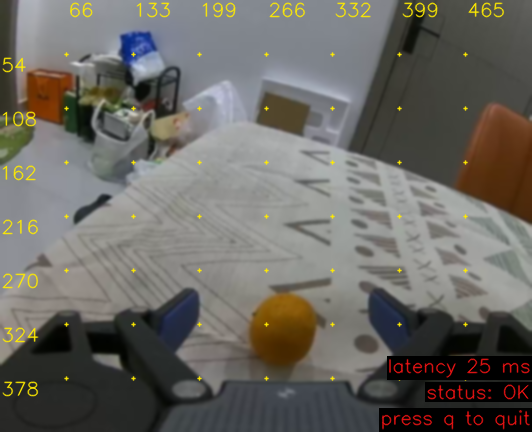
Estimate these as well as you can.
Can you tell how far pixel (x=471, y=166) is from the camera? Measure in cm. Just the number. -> 57.7
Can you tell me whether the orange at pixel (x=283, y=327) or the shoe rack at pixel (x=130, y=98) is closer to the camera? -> orange
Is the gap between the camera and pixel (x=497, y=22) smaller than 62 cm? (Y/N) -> N
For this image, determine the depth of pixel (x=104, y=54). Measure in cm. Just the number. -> 158.5
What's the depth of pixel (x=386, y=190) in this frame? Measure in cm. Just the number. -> 39.3
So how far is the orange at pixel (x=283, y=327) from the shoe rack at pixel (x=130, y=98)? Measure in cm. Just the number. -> 179.4
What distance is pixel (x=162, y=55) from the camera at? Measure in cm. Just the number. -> 164.0
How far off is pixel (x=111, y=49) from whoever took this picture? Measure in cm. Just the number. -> 167.6
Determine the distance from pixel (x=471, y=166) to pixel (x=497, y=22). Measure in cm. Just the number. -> 122.4
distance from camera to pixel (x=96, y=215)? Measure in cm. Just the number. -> 25.1
